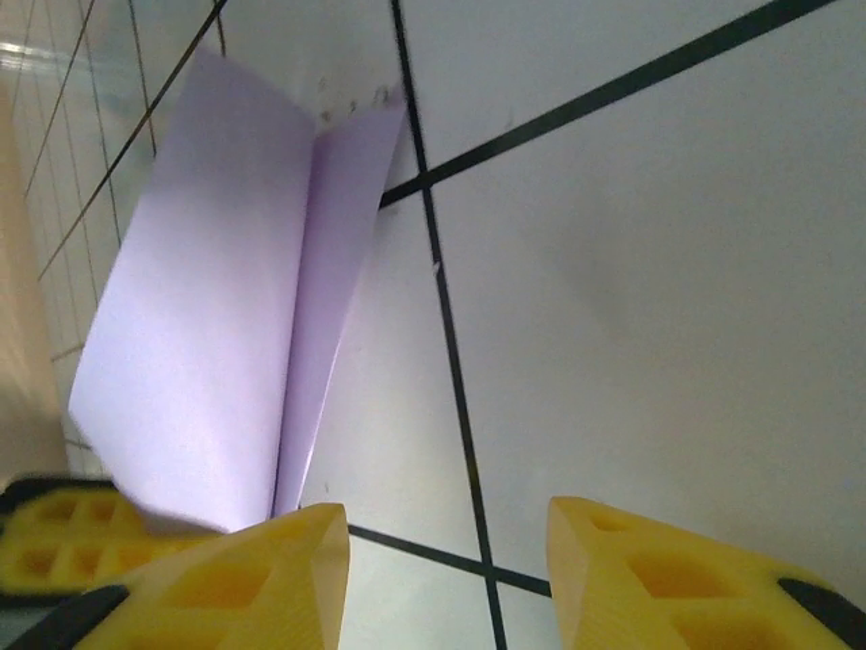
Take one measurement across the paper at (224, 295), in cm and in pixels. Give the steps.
Physical span: about 6.5 cm
Opposite edges: (115, 265), (341, 328)
Span in the image = sqrt((341 - 115)^2 + (328 - 265)^2) = 235 px
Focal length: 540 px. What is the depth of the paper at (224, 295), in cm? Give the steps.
Depth = focal length * physical span / span in the image = 540 * 6.5 / 235 = 14.9 cm
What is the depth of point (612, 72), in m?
0.097
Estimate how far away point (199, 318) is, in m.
0.143
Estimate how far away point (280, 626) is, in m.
0.060
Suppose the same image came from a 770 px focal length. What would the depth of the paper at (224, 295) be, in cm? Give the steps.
Depth = focal length * physical span / span in the image = 770 * 6.5 / 235 = 21.3 cm
